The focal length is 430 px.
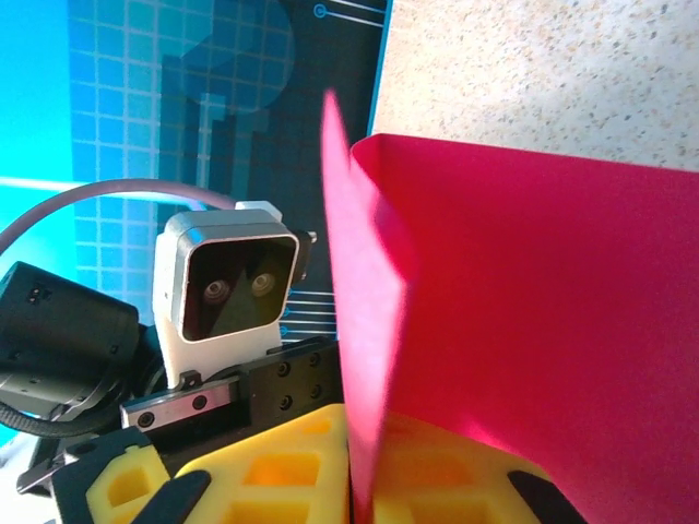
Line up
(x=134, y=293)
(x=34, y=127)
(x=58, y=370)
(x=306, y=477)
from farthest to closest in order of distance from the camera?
(x=134, y=293), (x=34, y=127), (x=58, y=370), (x=306, y=477)

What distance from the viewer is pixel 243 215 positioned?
151mm

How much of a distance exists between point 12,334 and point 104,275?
1.709 feet

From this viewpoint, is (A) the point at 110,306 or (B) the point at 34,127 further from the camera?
(B) the point at 34,127

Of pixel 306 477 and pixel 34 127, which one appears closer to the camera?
pixel 306 477

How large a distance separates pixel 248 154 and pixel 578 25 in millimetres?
470

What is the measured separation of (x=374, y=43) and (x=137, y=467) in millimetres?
639

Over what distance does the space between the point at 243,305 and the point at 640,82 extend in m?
0.230

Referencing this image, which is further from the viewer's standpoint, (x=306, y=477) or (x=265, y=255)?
(x=265, y=255)

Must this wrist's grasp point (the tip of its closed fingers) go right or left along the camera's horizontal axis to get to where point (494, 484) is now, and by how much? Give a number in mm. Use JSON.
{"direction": "right", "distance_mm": 18}

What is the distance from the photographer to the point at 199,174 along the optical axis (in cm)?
62.4

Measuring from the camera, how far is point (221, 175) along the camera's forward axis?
0.631 m

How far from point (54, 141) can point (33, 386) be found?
0.508 meters

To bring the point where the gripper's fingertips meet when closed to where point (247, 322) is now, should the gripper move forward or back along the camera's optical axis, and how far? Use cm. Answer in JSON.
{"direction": "forward", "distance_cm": 6.7}

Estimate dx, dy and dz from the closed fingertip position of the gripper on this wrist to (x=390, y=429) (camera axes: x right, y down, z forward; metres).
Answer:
(0.006, -0.005, -0.017)

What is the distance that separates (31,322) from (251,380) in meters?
0.096

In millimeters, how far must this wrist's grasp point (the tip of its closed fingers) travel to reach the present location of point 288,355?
92

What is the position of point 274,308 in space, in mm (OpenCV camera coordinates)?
(-29, 16, 165)

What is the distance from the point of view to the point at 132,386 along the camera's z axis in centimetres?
20.7

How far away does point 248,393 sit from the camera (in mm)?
167

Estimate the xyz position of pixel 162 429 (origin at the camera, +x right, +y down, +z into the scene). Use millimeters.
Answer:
(-69, 60, 156)

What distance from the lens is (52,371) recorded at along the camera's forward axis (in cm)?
18.4

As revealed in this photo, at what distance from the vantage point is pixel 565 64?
0.896 feet

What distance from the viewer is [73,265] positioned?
24.50 inches

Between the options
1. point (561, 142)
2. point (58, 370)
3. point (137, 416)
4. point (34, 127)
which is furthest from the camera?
point (34, 127)

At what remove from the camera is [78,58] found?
0.545 m

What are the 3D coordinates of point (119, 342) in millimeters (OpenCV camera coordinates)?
(-109, 36, 199)
